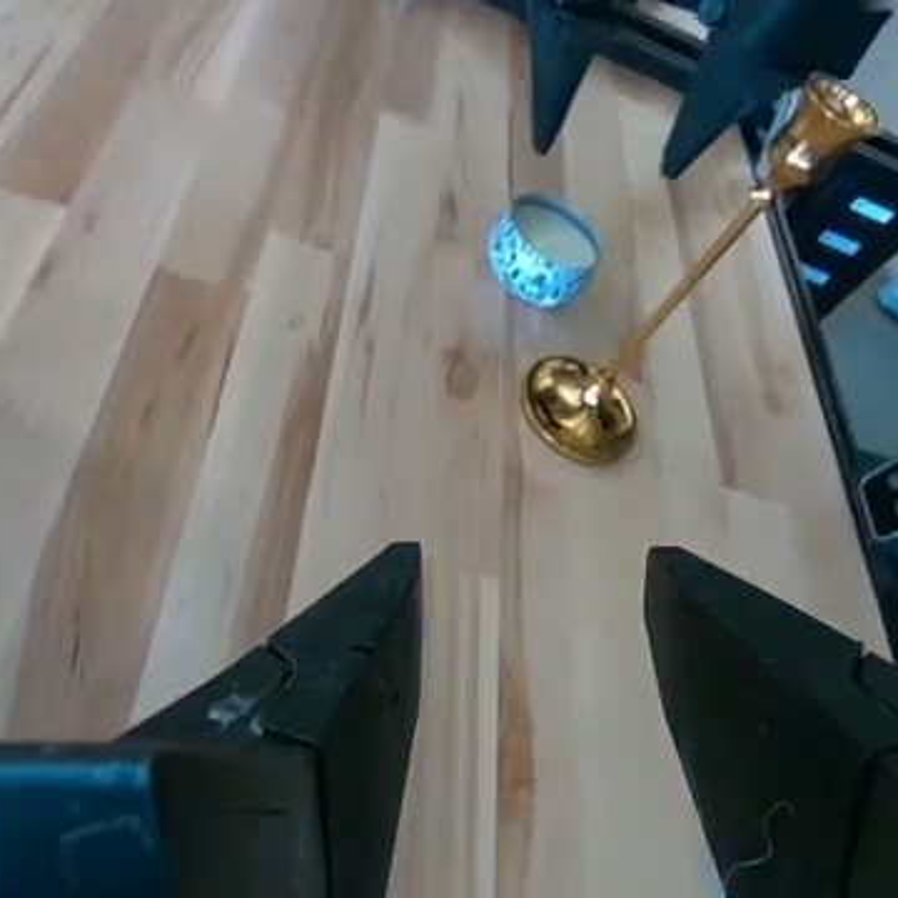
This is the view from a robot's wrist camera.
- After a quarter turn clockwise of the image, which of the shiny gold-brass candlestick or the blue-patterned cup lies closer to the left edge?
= the shiny gold-brass candlestick
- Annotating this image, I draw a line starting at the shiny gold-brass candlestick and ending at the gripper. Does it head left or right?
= left
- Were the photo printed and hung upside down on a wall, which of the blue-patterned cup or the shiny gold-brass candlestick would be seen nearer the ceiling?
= the shiny gold-brass candlestick
